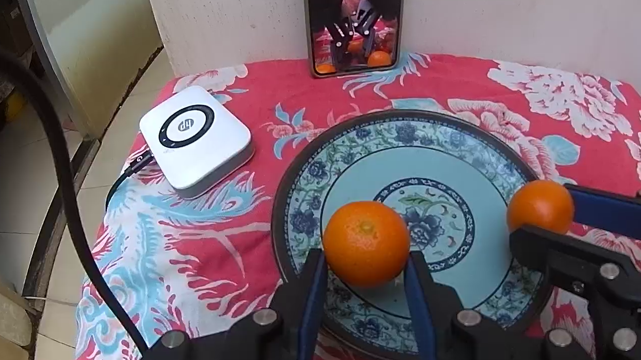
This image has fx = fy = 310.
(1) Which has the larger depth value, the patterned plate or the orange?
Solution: patterned plate
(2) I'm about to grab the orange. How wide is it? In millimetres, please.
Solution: 33
